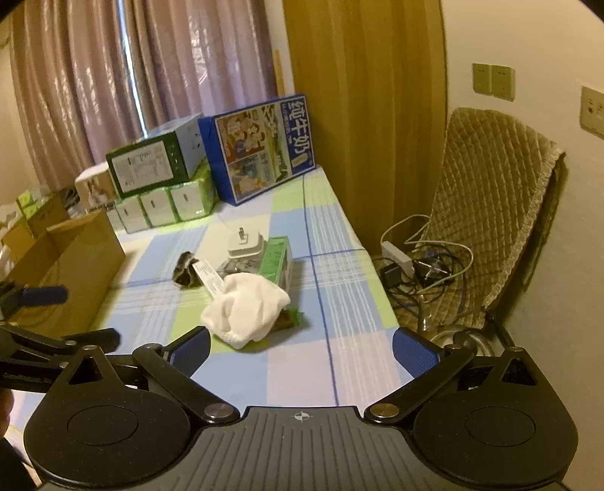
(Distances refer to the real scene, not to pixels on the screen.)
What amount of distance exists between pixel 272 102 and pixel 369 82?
0.321 meters

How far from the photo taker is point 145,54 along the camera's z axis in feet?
3.569

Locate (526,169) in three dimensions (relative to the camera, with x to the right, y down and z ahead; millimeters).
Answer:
(496, -202, 448)

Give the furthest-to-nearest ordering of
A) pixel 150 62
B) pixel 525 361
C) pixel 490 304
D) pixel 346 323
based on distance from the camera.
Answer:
pixel 150 62, pixel 490 304, pixel 346 323, pixel 525 361

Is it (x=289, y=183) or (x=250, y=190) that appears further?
(x=289, y=183)

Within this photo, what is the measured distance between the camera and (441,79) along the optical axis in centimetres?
69.9

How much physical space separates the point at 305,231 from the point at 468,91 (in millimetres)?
675

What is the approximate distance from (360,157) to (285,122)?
11.57 inches

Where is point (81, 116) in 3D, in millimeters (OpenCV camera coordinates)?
(-1383, -912, 1202)

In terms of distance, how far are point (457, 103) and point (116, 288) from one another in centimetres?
106.2

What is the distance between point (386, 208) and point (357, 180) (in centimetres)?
16.5

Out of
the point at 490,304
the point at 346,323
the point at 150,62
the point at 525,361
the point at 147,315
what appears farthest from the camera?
the point at 150,62

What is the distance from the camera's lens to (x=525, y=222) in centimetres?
47.8

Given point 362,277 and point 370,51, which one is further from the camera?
point 370,51

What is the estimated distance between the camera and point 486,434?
4.2 cm

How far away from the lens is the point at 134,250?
587mm

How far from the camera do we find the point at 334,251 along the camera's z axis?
1.591ft

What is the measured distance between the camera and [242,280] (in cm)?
34.1

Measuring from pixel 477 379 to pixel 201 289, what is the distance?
0.439 m

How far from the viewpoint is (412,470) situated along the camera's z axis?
0.127 feet

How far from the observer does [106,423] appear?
0.043 meters

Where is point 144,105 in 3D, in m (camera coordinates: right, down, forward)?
(-0.894, -0.888, 1.256)

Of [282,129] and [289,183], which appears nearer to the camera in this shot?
[282,129]
